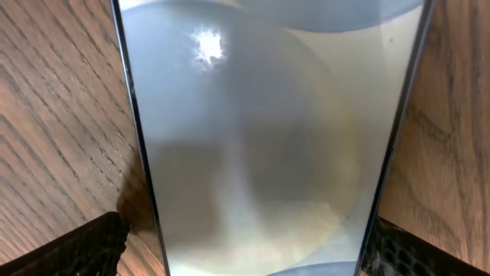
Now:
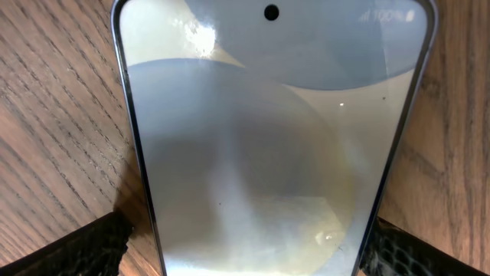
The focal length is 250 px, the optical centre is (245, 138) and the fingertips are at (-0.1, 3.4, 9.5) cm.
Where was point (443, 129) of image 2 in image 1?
[447, 83]
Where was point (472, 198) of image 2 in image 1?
[483, 164]
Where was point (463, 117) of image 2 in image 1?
[468, 69]
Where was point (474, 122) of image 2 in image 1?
[480, 75]
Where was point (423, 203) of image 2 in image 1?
[430, 170]
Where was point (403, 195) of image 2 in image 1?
[408, 160]
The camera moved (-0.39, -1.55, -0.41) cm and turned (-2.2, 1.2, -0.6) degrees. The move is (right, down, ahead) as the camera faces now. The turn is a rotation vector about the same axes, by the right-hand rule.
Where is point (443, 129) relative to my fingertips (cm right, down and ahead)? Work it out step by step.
Match in image 1: (447, 83)
Lens distortion: small
Corrected for the turn = (447, 83) rotated by (2.2, -1.2, 0.6) degrees = (441, 76)
Parallax in y = 76 - 129 = -53 px
Pixels from centre = 76 - 138 = -62 px
Depth = (focal length * move down - pixels from centre * move ahead) / parallax = (250 * (-1.55) - (-62) * (-0.41)) / (-53) = (-387.5 - 25.42) / (-53) = -412.92 / (-53) = 7.8 cm
Right of the camera = (x - centre x) * depth / focal length = (443 - 245) * 7.8 / 250 = 6.2 cm
Down from the camera = (y - centre y) * depth / focal length = (129 - 138) * 7.8 / 250 = -0.3 cm
Offset = (right, down, depth) - fingertips = (6.2, -0.3, 7.8) - (-0.1, 3.4, 9.5) = (6.3, -3.7, -1.7) cm
If I closed now, would that point be between the fingertips? no
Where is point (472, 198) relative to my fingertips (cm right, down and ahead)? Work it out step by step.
Match in image 1: (483, 164)
Lens distortion: small
Corrected for the turn = (483, 164) rotated by (2.2, -1.2, 0.6) degrees = (472, 156)
Parallax in y = 156 - 198 = -42 px
Pixels from centre = 156 - 138 = 18 px
Depth = (focal length * move down - pixels from centre * move ahead) / parallax = (250 * (-1.55) - 18 * (-0.41)) / (-42) = (-387.5 - (-7.38)) / (-42) = -380.12 / (-42) = 9.1 cm
Right of the camera ≈ 8.4 cm
Down from the camera ≈ 2.2 cm
Offset = (right, down, depth) - fingertips = (8.4, 2.2, 9.1) - (-0.1, 3.4, 9.5) = (8.5, -1.2, -0.4) cm
If I closed now, would that point be between the fingertips? no
